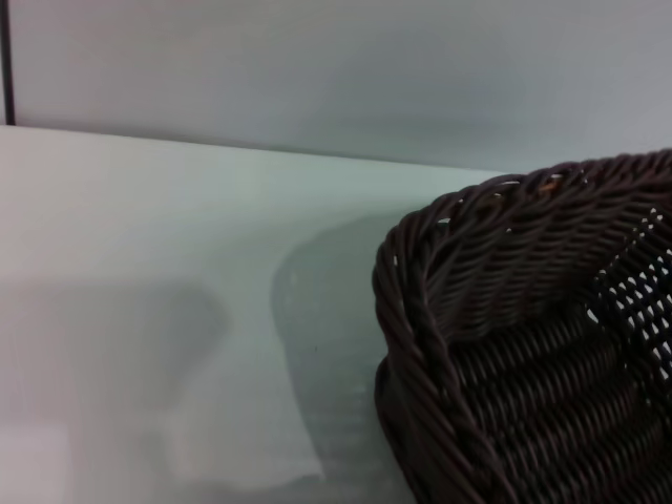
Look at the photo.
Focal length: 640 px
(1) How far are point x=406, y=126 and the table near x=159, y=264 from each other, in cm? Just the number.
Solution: 15.5
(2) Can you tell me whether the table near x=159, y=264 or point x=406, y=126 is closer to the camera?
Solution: table near x=159, y=264
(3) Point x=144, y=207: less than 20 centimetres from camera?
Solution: No.
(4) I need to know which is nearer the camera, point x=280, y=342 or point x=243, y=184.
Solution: point x=280, y=342
